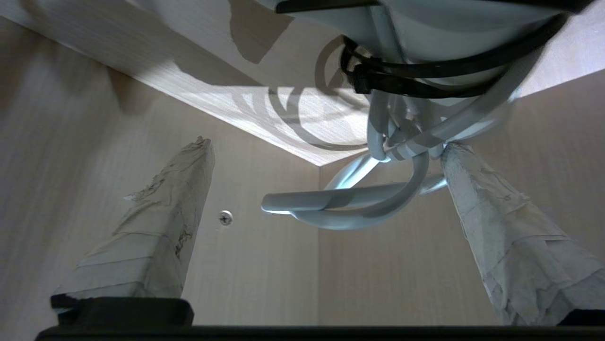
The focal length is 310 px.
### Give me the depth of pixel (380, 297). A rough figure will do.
18 cm or so.

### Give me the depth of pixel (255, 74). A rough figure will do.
13 cm or so.

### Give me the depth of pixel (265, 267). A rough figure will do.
17 cm or so.

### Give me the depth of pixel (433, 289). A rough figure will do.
17 cm or so.

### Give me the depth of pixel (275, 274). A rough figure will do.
17 cm or so.

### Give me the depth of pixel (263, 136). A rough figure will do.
18 cm or so.

